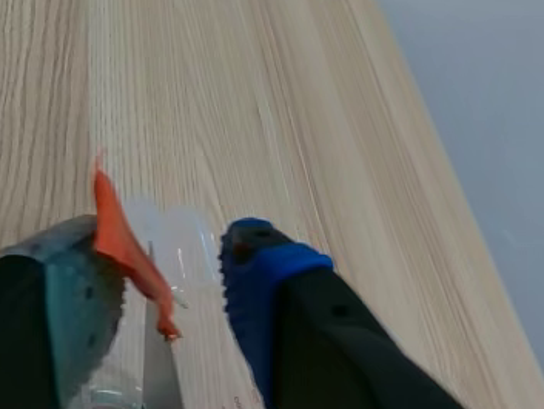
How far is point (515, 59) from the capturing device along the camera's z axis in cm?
74.4

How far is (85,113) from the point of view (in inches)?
14.02

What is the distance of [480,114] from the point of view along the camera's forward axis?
791 mm

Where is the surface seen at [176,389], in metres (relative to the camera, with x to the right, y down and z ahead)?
(-0.046, 0.088, 0.282)

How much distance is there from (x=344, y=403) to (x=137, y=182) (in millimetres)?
290

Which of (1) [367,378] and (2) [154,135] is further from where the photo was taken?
(2) [154,135]

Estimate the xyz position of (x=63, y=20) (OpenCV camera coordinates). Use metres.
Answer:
(-0.137, -0.120, 0.390)

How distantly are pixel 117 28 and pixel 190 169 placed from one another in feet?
0.392

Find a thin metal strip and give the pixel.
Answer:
(162, 400)

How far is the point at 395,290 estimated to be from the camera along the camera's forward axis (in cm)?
44.6

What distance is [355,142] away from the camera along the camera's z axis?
0.528 metres

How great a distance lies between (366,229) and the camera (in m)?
0.467

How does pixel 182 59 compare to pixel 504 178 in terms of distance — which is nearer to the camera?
pixel 182 59

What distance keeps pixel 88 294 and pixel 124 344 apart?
0.614ft

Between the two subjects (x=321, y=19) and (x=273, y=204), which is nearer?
(x=273, y=204)

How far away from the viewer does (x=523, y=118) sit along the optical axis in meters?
0.775

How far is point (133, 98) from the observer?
1.278ft

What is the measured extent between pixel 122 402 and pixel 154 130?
180 mm
